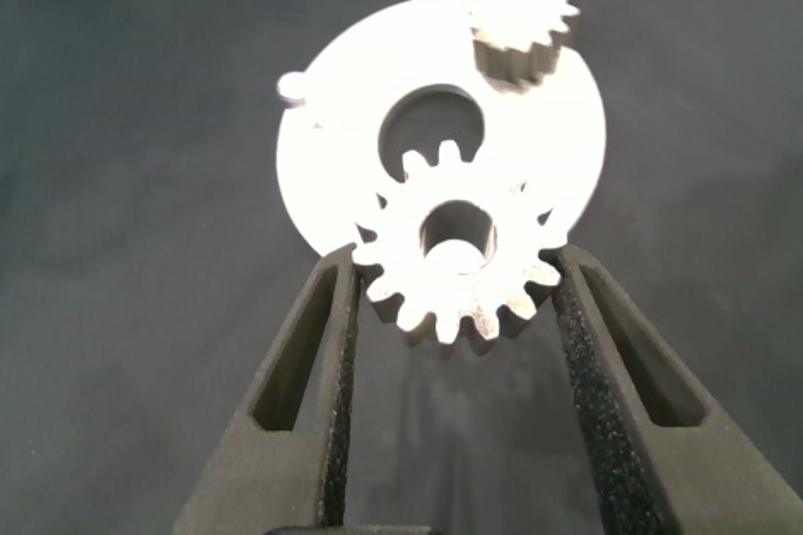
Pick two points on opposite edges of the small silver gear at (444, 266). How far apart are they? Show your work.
Actual size ≈ 3.6 cm
Endpoints: (400, 326), (508, 183)
Size in the image = √((508 - 400)² + (326 - 183)²) = 179 px
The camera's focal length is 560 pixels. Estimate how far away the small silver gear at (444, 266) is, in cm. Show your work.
Depth = focal length · actual size / size in the image = 560 · 3.6 / 179 = 11.3 cm
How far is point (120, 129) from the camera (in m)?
0.287
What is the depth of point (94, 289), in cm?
26.8
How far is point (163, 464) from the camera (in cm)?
23.9
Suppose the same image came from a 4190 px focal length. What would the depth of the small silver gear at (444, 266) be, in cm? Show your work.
Depth = focal length · actual size / size in the image = 4190 · 3.6 / 179 = 84.3 cm
